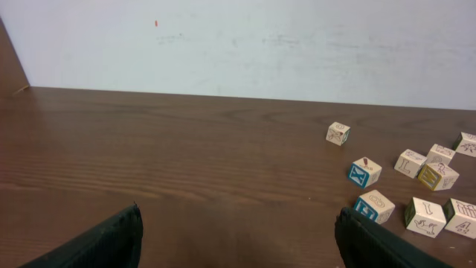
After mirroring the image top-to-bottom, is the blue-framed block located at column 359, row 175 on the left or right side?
right
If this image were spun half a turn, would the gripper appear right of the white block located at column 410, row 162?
yes
